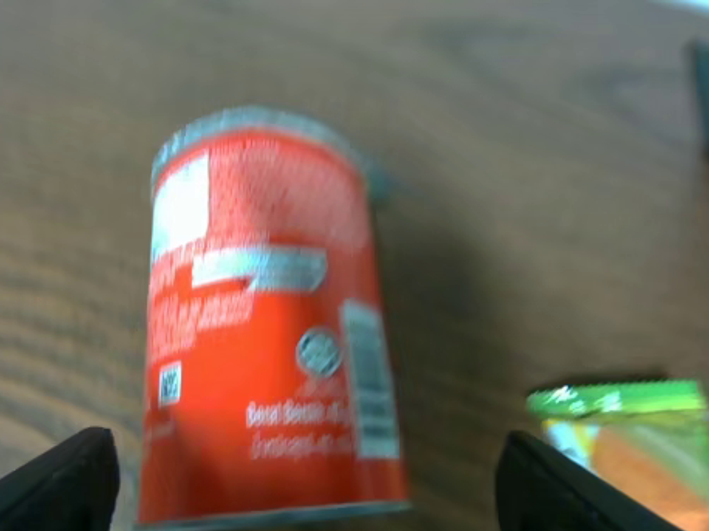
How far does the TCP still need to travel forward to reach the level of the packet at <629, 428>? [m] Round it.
About 0.06 m, forward only.
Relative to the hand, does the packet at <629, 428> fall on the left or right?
I'd say right.
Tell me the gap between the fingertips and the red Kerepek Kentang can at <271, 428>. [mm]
About 10 mm from the red Kerepek Kentang can at <271, 428>.
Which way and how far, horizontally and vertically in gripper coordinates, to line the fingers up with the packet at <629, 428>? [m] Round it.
The sideways and vertical offset from the gripper's axis to the packet at <629, 428> is 0.11 m to the right and 0.05 m down.
